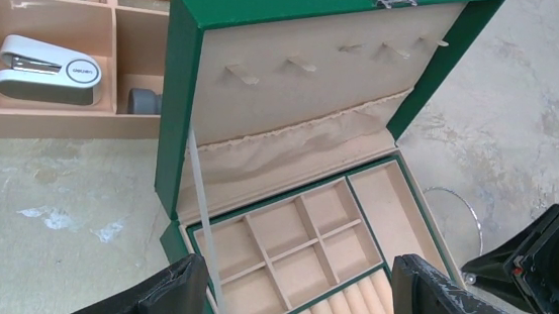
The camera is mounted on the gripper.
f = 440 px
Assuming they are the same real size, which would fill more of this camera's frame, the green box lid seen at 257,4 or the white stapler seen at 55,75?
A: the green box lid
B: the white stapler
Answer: A
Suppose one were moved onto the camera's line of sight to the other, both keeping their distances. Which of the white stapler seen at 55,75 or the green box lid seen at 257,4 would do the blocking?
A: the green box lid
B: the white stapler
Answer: A
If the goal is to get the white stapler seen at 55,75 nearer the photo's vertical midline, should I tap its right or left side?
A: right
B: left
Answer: B
